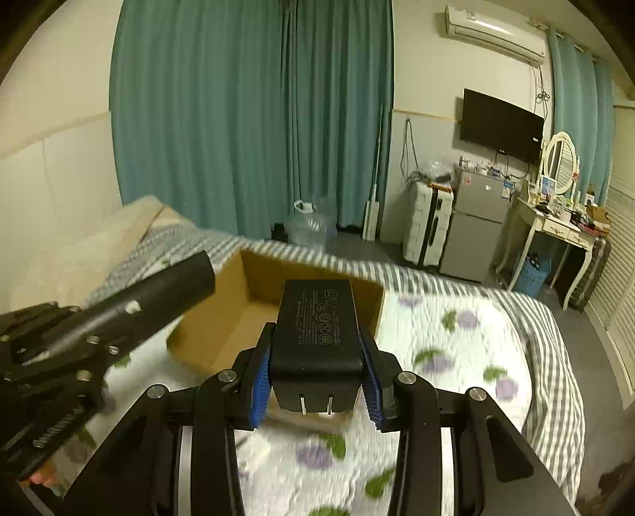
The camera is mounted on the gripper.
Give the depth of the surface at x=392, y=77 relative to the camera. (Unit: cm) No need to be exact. 147 centimetres.
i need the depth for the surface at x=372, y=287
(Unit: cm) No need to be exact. 32 centimetres.
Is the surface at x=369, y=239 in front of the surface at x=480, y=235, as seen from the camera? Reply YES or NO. NO.
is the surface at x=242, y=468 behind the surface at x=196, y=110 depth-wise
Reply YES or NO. NO.
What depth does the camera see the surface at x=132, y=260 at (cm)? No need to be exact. 51 centimetres.
